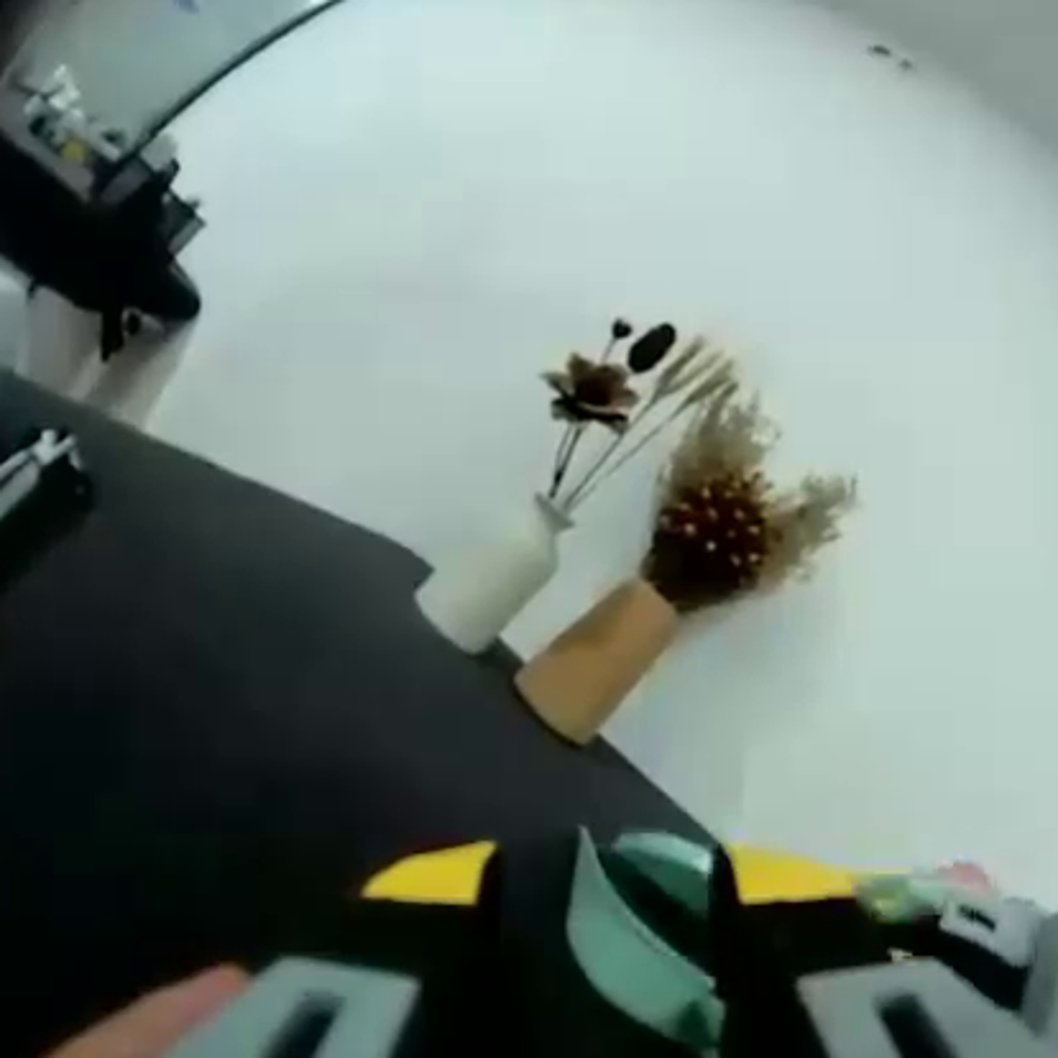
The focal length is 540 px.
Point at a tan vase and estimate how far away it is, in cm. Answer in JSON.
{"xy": [604, 652], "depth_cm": 43.1}
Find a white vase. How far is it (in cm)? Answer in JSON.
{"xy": [486, 581], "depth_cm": 41.3}
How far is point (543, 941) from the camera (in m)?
0.16
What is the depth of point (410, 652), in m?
0.31
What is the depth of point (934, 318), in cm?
59.7
